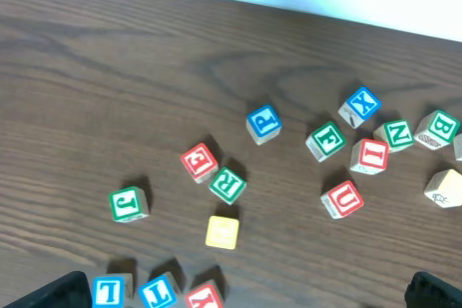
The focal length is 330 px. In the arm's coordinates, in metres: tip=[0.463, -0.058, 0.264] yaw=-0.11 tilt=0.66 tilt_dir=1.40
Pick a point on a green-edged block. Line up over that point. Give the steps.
Green-edged block: at (227, 186)
Where the gripper would land: (232, 257)
Error right in the image: about -0.007 m
Error up in the image: about 0.073 m
Image right, in the arm's axes = (cos(yaw), sin(yaw)) = (cos(-0.11), sin(-0.11)) = (0.994, -0.110)
Image up, in the arm's axes = (-sin(yaw), cos(yaw)) = (0.110, 0.994)
Move = error right * image right + error up * image up = -0.007 * (0.994, -0.110) + 0.073 * (0.110, 0.994) = (0.001, 0.073) m
Goal = tip + move = (0.463, -0.058) + (0.001, 0.073) = (0.464, 0.015) m
Length of the move = sqrt(0.001^2 + 0.073^2) = 0.073 m
Lined up before moving (within 0.02 m)? 0.073 >= 0.02, so no
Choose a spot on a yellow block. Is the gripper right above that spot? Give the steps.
Yellow block: at (222, 233)
Where the gripper would land: (232, 257)
Error right in the image: about -0.012 m
Error up in the image: about 0.025 m
Image right, in the arm's axes = (cos(yaw), sin(yaw)) = (cos(-0.11), sin(-0.11)) = (0.994, -0.110)
Image up, in the arm's axes = (-sin(yaw), cos(yaw)) = (0.110, 0.994)
Move = error right * image right + error up * image up = -0.012 * (0.994, -0.110) + 0.025 * (0.110, 0.994) = (-0.009, 0.026) m
Goal = tip + move = (0.463, -0.058) + (-0.009, 0.026) = (0.454, -0.032) m
Length of the move = sqrt((-0.009)^2 + 0.026^2) = 0.028 m
Lined up (within 0.02 m)? 0.028 >= 0.02, so no
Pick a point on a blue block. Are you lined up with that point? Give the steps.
Blue block: at (109, 286)
Where the gripper would land: (232, 257)
Error right in the image: about -0.123 m
Error up in the image: about -0.029 m
Image right, in the arm's axes = (cos(yaw), sin(yaw)) = (cos(-0.11), sin(-0.11)) = (0.994, -0.110)
Image up, in the arm's axes = (-sin(yaw), cos(yaw)) = (0.110, 0.994)
Move = error right * image right + error up * image up = -0.123 * (0.994, -0.110) + (-0.029) * (0.110, 0.994) = (-0.125, -0.015) m
Goal = tip + move = (0.463, -0.058) + (-0.125, -0.015) = (0.338, -0.073) m
Length of the move = sqrt((-0.125)^2 + (-0.015)^2) = 0.126 m
Lined up (within 0.02 m)? 0.126 >= 0.02, so no
